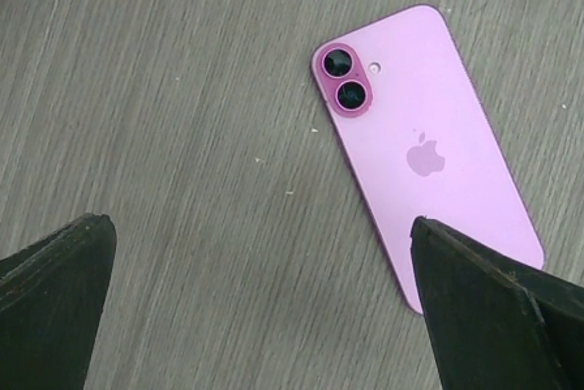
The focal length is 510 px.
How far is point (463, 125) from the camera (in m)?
0.253
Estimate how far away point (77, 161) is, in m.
0.278
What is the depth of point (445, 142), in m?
0.254
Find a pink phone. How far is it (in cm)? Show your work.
Pixel: (416, 135)
Edges: (359, 186), (492, 130)
Span in the image = √((492 − 359)² + (186 − 130)²) = 144 px
Physical span ≈ 7.1 cm
Distance from the camera = focal length × physical span ÷ span in the image = 510 × 7.1 ÷ 144 = 25.1 cm
